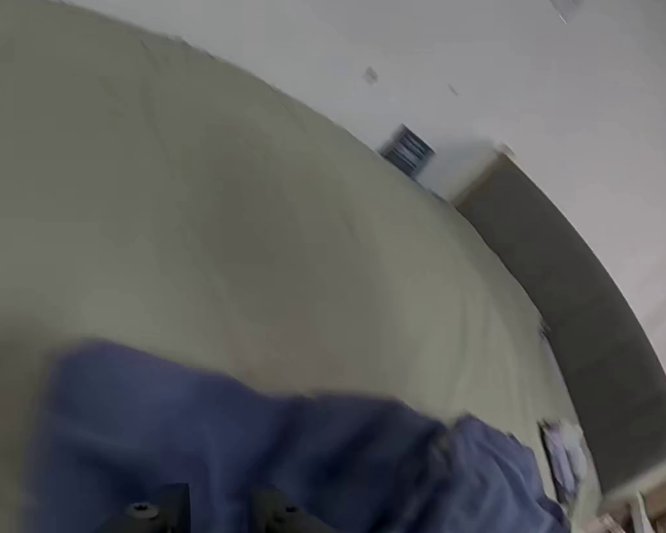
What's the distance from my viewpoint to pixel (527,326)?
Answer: Relative to the camera, pixel (527,326) sits at a depth of 83.9cm.
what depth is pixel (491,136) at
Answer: The camera is separated from pixel (491,136) by 131.9cm.
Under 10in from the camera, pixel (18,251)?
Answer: yep
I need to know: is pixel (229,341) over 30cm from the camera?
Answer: nope
